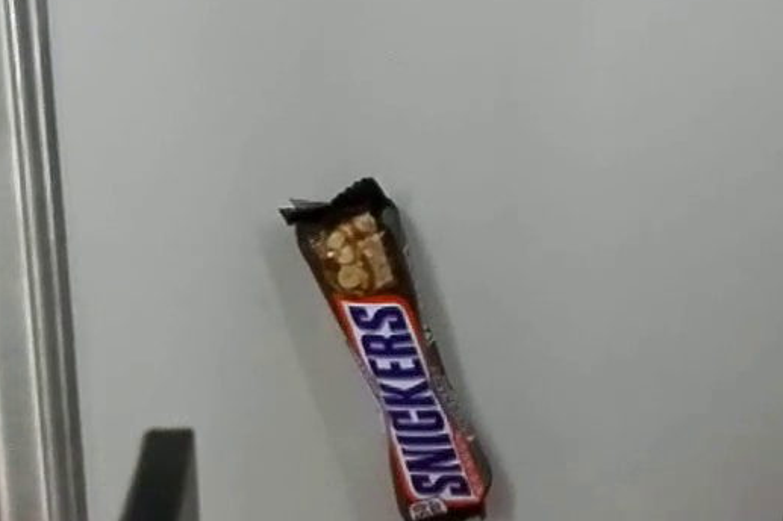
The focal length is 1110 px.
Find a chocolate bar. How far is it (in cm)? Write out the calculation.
Pixel: (346, 226)
Edges: (333, 198), (460, 519)
Span in pixels = sqrt((460 - 333)**2 + (519 - 198)**2) = 345 px
Real span ~ 12.1 cm
Distance = focal length * real span / span in pixels = 1110 * 12.1 / 345 = 38.9 cm
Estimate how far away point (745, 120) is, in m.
0.36
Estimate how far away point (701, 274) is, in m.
0.38
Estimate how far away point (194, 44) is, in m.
0.36
